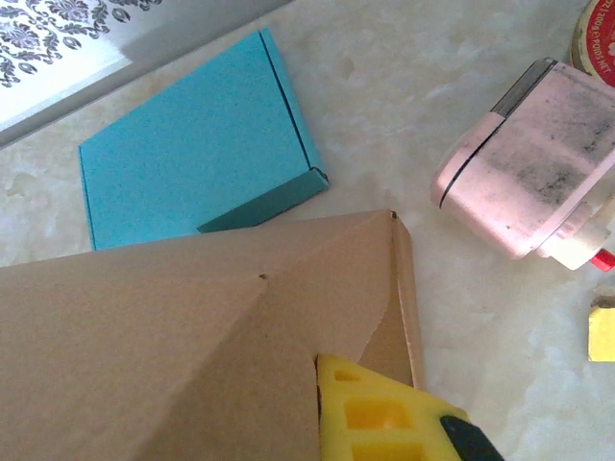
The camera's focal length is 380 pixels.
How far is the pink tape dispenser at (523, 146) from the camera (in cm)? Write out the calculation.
Physical size ≈ 9.2 cm
Endpoints: (523, 75), (523, 256)
Apparent size = 256 - 75 = 181 px
Distance = focal length × physical size / apparent size = 380 × 9.2 / 181 = 19.3 cm
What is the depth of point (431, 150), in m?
0.252
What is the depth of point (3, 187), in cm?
41.5
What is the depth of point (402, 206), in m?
0.252
